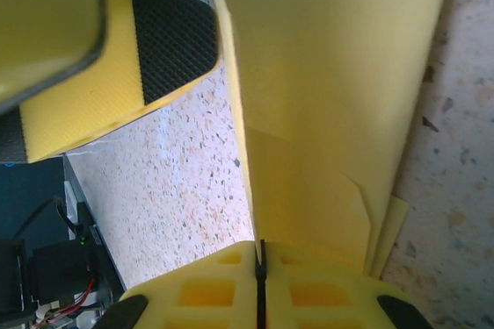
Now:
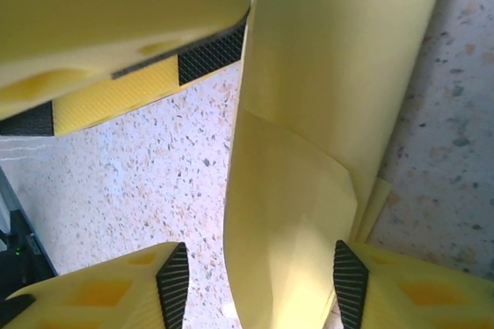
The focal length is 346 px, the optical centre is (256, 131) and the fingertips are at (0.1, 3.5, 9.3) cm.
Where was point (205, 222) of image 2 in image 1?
[237, 227]
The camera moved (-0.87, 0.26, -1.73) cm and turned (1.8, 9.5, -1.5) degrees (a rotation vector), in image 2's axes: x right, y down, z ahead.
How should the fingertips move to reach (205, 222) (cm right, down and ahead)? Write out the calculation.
Match in image 1: (237, 227)
Lens distortion: small
Without the rotation = (237, 227) rotated by (-1.8, -9.5, 1.5) degrees = (175, 240)
Shift in x = 175 − 205 = -30 px
Pixels from centre = 175 − 256 = -81 px
Depth = (focal length × move right − pixels from centre × move ahead) ÷ shift = (346 × (-0.87) − (-81) × (-1.73)) ÷ (-30) = (-301.02 − 140.13) ÷ (-30) = -441.15 ÷ (-30) = 14.7 cm
Right of the camera = (x − centre x) × depth ÷ focal length = (205 − 256) × 14.7 ÷ 346 = -2.2 cm
Down from the camera = (y − centre y) × depth ÷ focal length = (222 − 131) × 14.7 ÷ 346 = 3.9 cm
Offset = (right, down, depth) − fingertips = (-2.2, 3.9, 14.7) − (0.1, 3.5, 9.3) = (-2.3, 0.4, 5.4) cm
Would closing now pinch that exact spot? no
